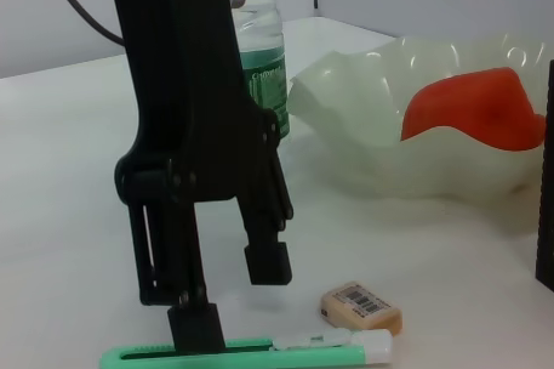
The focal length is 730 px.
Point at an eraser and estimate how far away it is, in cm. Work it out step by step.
Position in the image: (360, 306)
Edge pixels: (320, 301), (402, 312)
Span in the image = sqrt((402 - 320)**2 + (312 - 301)**2) = 83 px
True span ~ 3.7 cm
Distance from the camera = focal length * true span / span in the image = 730 * 3.7 / 83 = 32.5 cm
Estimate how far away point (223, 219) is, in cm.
45.7
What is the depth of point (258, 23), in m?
0.459
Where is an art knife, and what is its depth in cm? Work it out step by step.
Position in the image: (243, 356)
Edge pixels: (100, 361), (392, 345)
Span in the image = sqrt((392 - 100)**2 + (361 - 345)**2) = 292 px
True span ~ 12.7 cm
Distance from the camera = focal length * true span / span in the image = 730 * 12.7 / 292 = 31.8 cm
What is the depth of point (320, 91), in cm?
53.5
